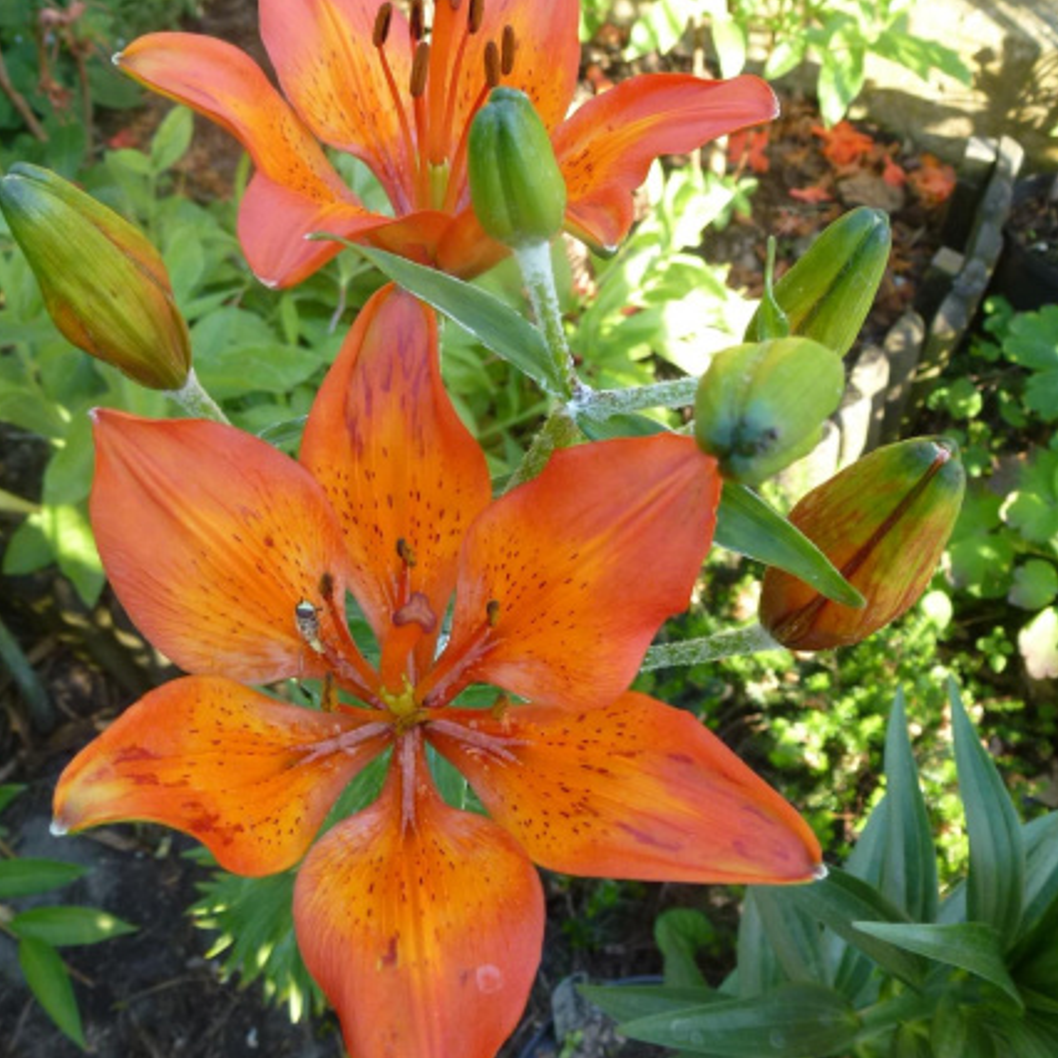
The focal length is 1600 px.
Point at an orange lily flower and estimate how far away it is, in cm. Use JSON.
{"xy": [517, 624], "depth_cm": 27.7}
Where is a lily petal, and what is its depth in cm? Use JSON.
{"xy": [423, 940], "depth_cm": 25.7}
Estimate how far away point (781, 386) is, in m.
0.237
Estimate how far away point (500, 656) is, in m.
0.282
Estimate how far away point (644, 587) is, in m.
0.252
